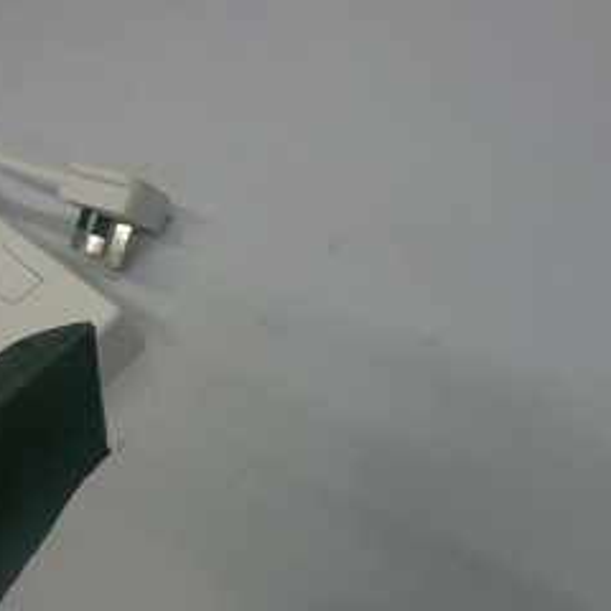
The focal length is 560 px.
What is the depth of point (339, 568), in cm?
16.6
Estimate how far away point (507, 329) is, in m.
0.21
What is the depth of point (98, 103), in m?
0.30
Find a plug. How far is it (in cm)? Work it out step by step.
Location: (120, 202)
Opposite edges: (58, 189), (135, 228)
Size in the image = √((135 - 58)² + (228 - 189)²) = 86 px
Real size ≈ 3.3 cm
Depth = focal length · real size / size in the image = 560 · 3.3 / 86 = 21.5 cm
